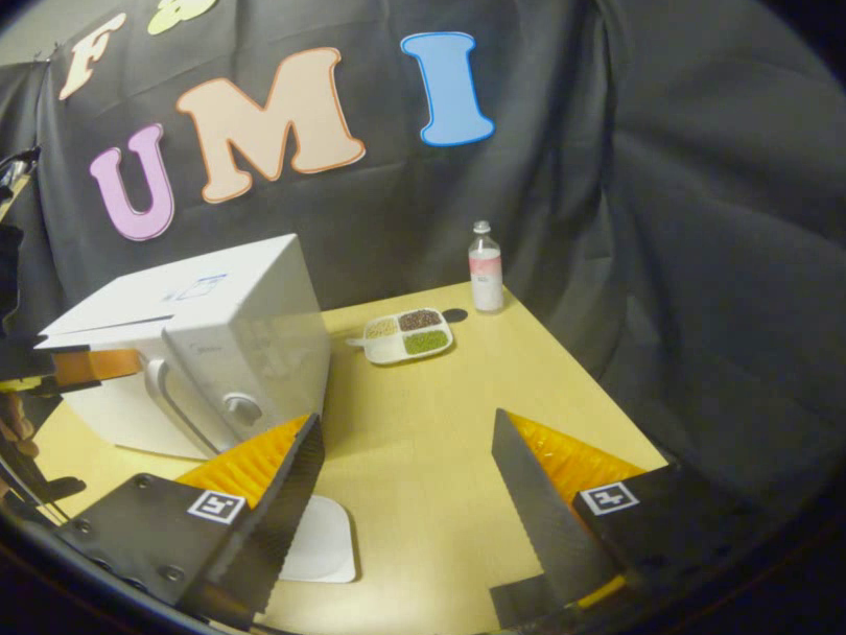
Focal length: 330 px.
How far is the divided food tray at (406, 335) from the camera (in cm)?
61.6
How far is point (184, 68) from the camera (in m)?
0.485
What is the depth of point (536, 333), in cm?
54.4
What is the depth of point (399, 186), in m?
0.676
